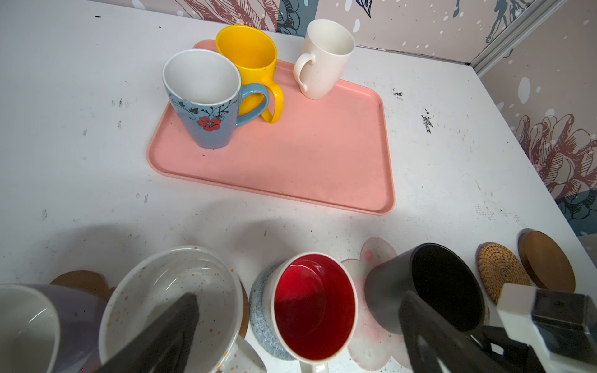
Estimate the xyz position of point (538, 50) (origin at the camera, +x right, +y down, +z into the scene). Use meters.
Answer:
(0.635, -0.325, 0.551)

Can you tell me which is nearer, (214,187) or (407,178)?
(214,187)

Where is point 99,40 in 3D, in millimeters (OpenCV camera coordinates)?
(-329, -220, 347)

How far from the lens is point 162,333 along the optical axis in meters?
0.072

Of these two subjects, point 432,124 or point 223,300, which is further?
point 432,124

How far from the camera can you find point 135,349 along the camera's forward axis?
0.210ft

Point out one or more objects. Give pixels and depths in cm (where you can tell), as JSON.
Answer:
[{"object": "speckled mug", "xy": [168, 291], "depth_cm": 22.1}, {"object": "lavender mug", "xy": [84, 309], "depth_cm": 16.7}, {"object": "grey-blue crochet coaster", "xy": [260, 309]}]

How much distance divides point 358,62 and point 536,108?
0.501 meters

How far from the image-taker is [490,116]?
0.558 metres

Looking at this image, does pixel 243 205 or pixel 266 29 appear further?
pixel 266 29

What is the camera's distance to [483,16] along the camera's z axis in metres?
0.559

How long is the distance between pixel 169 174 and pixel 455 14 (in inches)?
29.73

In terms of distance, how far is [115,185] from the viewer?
268mm

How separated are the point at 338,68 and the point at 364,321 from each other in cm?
35.5

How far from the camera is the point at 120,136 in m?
0.294

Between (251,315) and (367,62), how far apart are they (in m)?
0.552

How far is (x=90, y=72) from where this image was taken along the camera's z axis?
1.051ft

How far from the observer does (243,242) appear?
280 mm
